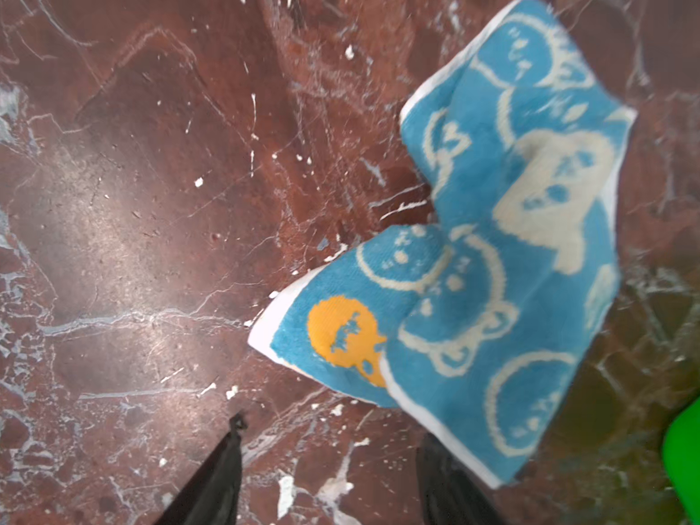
What lateral correction lines the TCP up with the cloth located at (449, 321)? Answer: Right by 5.2 cm
What is the projected distance from the fingertips to the cloth along the approach direction? Answer: 4.0 cm
Per the end effector's camera, does it need to go up or down to point at the cloth? Answer: Up
